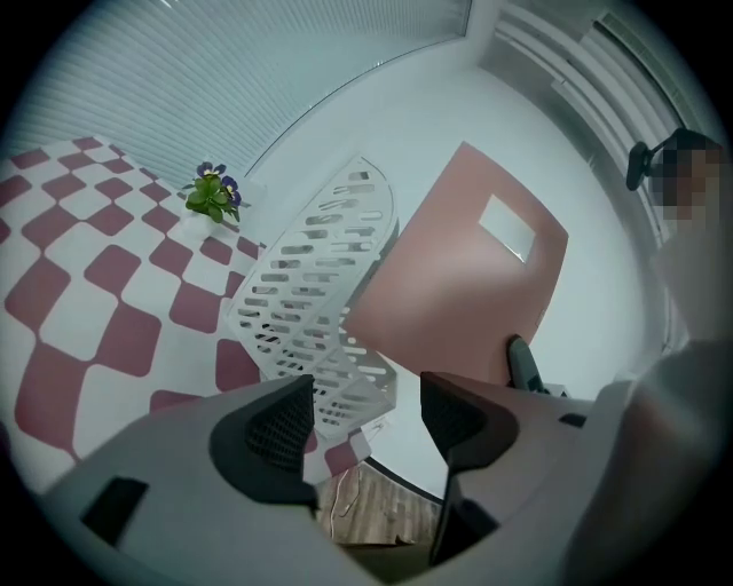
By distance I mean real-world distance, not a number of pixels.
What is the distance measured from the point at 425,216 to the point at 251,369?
11.95 inches

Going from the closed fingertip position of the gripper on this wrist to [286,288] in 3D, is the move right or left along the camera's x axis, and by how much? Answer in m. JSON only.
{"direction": "left", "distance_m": 0.107}

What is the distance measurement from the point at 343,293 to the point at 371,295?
3.2cm

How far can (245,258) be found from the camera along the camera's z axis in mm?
370

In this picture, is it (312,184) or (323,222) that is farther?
(312,184)

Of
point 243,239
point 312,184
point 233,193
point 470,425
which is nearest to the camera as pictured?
point 470,425

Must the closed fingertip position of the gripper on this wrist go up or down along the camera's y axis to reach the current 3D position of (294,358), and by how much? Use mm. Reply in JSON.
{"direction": "down", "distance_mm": 34}

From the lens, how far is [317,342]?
200 millimetres

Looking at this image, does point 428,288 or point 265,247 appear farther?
point 265,247

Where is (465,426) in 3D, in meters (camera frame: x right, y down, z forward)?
(0.038, 0.051, 0.051)

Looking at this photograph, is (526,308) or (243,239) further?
(243,239)

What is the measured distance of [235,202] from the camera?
25.3 centimetres

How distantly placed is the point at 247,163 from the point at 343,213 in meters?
0.741

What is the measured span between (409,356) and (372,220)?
0.158 metres

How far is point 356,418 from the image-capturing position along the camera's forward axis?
0.198m

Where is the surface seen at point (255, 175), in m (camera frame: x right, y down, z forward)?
(-0.493, -0.521, 0.606)

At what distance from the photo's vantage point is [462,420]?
53 mm

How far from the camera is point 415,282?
0.186 metres

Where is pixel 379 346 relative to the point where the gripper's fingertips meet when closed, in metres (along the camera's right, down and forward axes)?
(0.007, 0.009, 0.083)

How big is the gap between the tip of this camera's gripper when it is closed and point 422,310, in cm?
9.9

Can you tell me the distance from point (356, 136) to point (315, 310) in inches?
41.37

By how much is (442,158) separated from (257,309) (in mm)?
1017

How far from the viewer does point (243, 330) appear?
22.2 centimetres

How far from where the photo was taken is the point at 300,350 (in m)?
0.205

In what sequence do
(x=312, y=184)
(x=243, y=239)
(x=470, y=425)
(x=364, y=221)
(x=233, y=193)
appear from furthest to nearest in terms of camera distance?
(x=312, y=184), (x=243, y=239), (x=233, y=193), (x=364, y=221), (x=470, y=425)

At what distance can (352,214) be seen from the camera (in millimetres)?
179

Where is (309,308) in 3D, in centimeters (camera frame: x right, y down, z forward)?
(-6.8, 1.9, 19.9)
